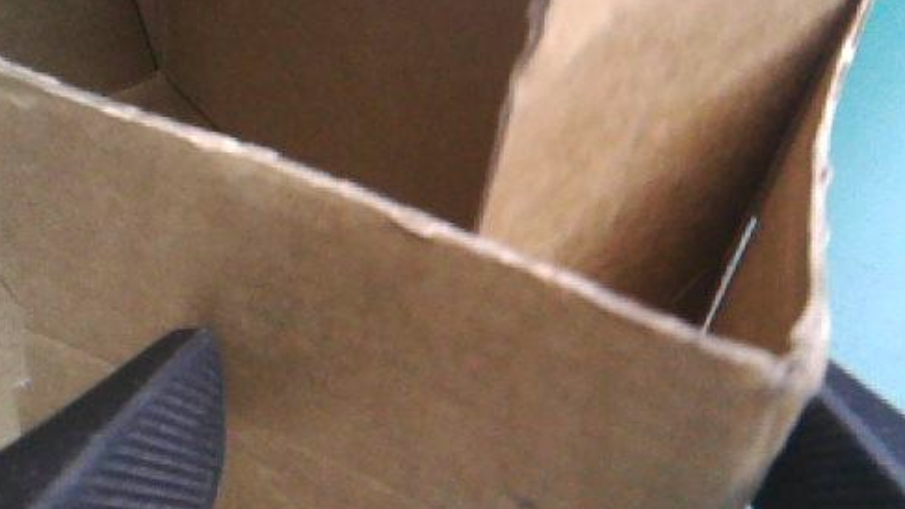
Wrist-cam up/down from the gripper axis toward the box at <465, 311>: up
